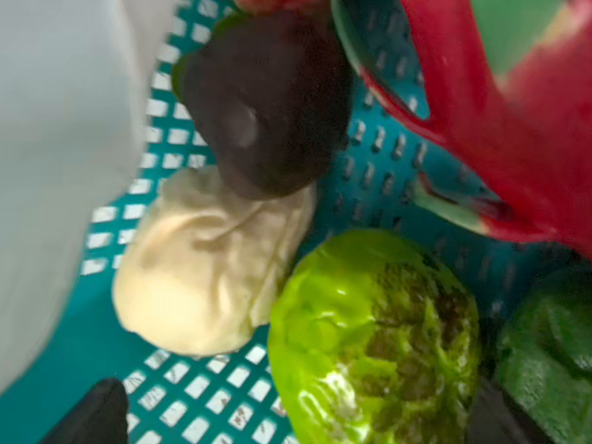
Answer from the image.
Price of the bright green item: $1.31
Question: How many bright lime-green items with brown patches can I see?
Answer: Just one

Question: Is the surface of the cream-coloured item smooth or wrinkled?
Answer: The cream-coloured item is wrinkled.

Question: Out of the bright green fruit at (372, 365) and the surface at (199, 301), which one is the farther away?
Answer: The surface at (199, 301).

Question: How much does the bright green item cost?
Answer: The bright green item costs $1.31.

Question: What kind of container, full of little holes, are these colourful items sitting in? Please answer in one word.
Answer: Basket

